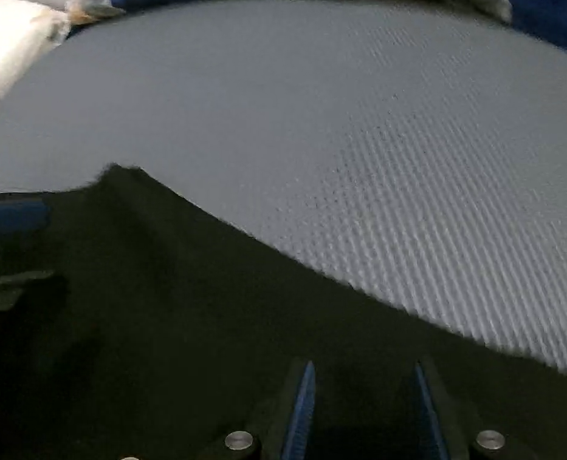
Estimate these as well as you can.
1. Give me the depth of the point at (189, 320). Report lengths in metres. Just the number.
0.167
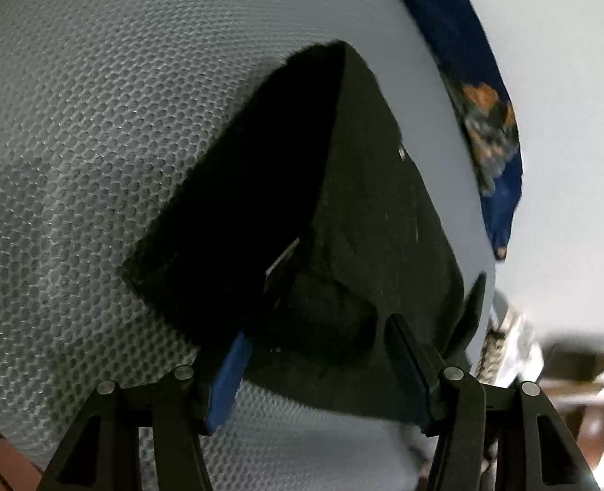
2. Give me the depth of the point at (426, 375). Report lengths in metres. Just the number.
0.073
